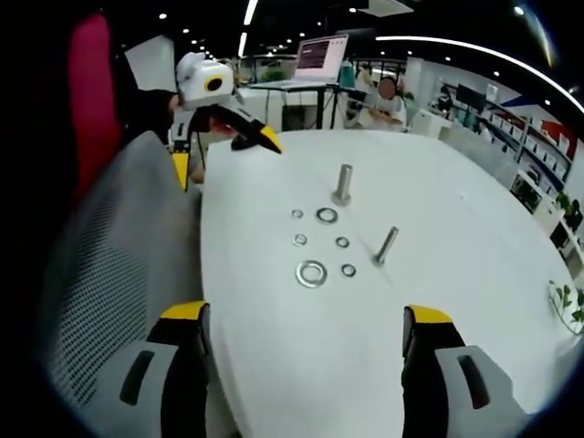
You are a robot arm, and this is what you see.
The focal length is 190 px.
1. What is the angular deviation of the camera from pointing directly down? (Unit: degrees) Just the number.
48
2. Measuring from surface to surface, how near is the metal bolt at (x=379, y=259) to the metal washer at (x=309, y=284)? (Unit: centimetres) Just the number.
6.4
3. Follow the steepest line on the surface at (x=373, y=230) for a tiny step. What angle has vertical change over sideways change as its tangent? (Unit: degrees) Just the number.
0
